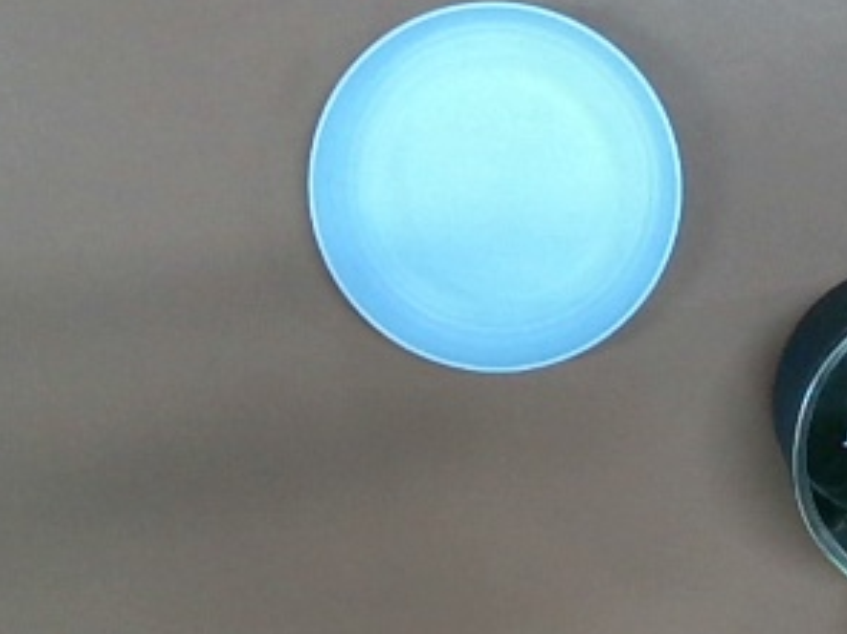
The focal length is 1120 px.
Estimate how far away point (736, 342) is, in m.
0.630
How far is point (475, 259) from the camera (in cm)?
62.4
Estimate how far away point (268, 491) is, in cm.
64.7
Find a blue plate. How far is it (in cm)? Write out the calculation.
Position in the image: (495, 185)
Opposite edges: (308, 187), (681, 187)
Apparent span = 681 - 308 = 373 px
Physical span ~ 20.2 cm
Distance = focal length * physical span / apparent span = 1120 * 20.2 / 373 = 60.7 cm
